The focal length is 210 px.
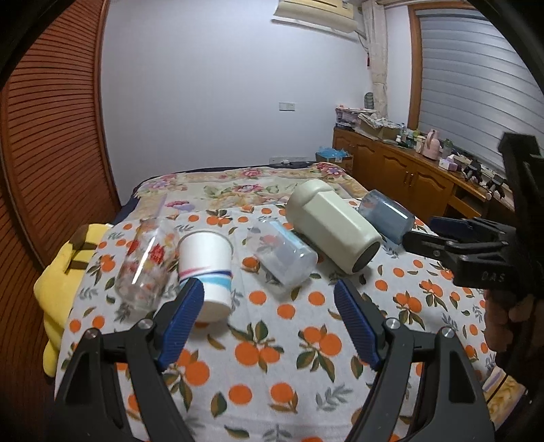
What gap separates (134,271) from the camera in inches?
7.43

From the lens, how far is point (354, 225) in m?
0.25

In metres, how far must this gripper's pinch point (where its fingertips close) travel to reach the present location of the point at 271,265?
0.12

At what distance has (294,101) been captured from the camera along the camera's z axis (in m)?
1.90

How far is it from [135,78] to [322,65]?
1.90 metres

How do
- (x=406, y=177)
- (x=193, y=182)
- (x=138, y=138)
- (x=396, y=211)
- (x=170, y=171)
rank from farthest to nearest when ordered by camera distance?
(x=170, y=171), (x=138, y=138), (x=406, y=177), (x=193, y=182), (x=396, y=211)

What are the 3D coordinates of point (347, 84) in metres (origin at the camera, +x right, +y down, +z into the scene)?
(0.886, -1.624, 1.873)

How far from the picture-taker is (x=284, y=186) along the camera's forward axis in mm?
1172

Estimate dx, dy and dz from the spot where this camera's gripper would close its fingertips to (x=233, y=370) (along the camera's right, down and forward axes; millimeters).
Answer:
(-34, 101, 29)

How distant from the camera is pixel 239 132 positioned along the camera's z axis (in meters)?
1.94

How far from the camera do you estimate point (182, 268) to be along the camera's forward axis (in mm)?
201

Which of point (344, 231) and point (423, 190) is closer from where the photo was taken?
point (344, 231)

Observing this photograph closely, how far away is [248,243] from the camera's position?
12.47 inches

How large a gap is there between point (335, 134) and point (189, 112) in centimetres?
160.1

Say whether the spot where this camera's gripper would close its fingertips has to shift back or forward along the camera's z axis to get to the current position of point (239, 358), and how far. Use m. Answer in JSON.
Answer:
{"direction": "forward", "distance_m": 0.040}

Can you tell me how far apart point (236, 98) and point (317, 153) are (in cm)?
98.5

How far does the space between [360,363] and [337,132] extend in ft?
7.87

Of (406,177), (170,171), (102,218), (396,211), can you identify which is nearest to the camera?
(396,211)

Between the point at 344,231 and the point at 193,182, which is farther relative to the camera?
the point at 193,182

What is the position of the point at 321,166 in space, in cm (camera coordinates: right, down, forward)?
(36.9, -43.6, 144.7)

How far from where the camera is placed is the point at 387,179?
153.7 cm

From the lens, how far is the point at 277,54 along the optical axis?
5.097ft

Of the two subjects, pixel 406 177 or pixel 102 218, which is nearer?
pixel 102 218

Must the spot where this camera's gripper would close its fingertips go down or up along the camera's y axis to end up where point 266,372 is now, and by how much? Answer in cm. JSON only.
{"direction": "down", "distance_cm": 10.2}

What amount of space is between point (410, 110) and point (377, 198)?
6.240 ft

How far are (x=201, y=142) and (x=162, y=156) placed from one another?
433 mm

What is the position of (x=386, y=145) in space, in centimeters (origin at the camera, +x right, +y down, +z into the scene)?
(99.1, -69.1, 148.5)
